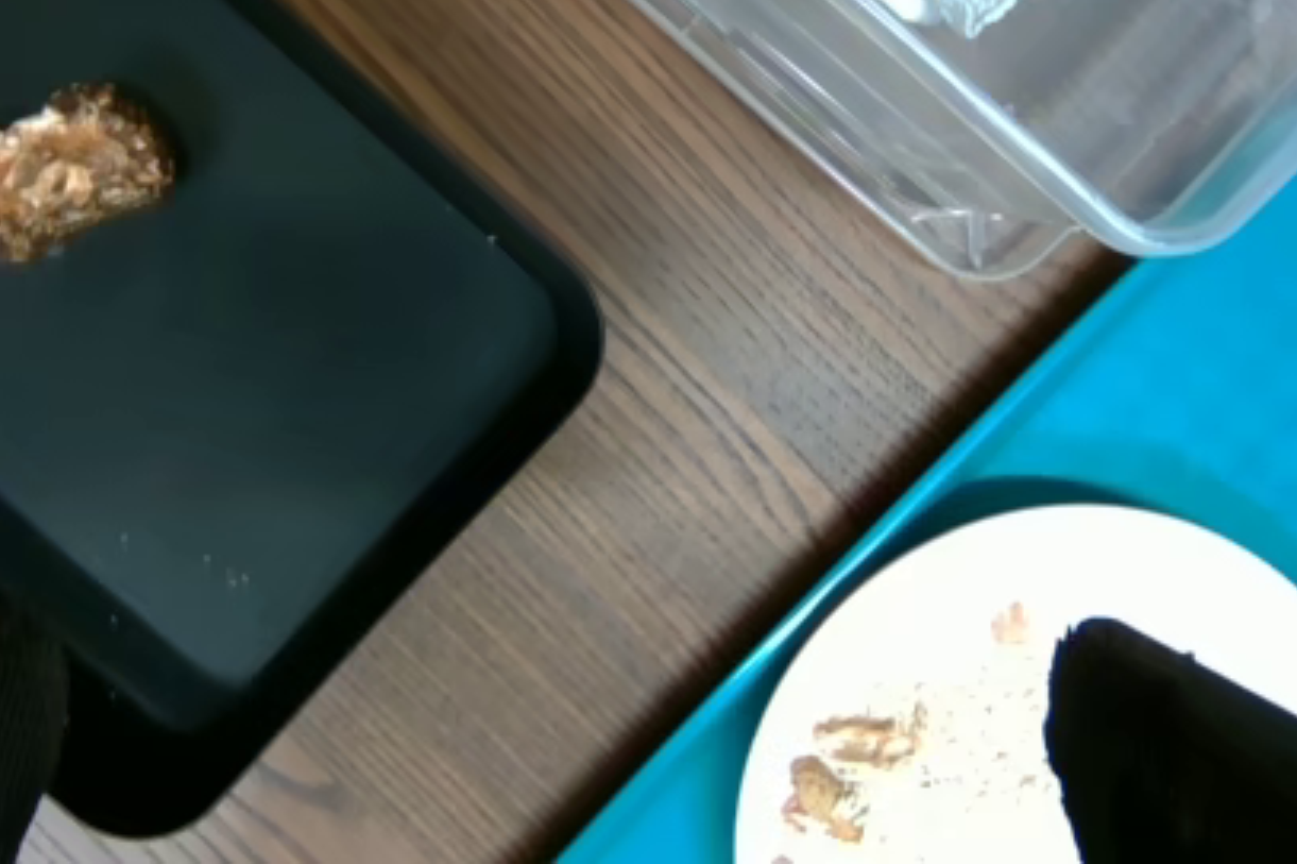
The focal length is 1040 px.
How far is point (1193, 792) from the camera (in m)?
0.075
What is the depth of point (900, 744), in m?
0.298
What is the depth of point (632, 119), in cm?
29.9
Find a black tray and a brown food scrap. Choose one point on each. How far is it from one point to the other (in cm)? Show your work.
Black tray: at (164, 438), depth ≈ 29.6 cm
Brown food scrap: at (23, 183), depth ≈ 27.2 cm
Offset across the image ≈ 7.6 cm
Depth offset = 29.6 − 27.2 = 2.4 cm
Straight-line distance = √(offset across the image² + depth offset²) = √(7.6² + 2.4²) = 8.0 cm
